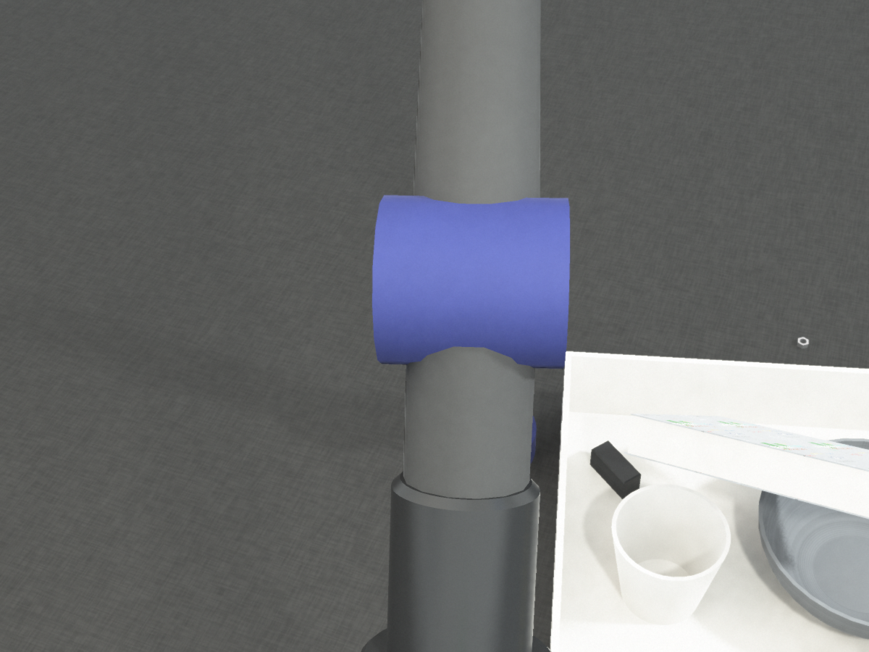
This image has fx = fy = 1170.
### The cup seen at column 668, row 548 is how far from the camera?
1. 92.5 centimeters
2. 198.5 centimeters
1

### The block seen at column 615, row 469 is how far from the camera?
1. 64.4 centimeters
2. 97.5 centimeters
2

### The spot at pixel column 729, row 68 is how far from the camera?
1. 68.0 centimeters
2. 308.1 centimeters
3. 144.7 centimeters
3

### The spot at pixel column 450, row 406 is how far from the camera?
1. 24.0 centimeters
2. 38.8 centimeters
3. 14.8 centimeters
2

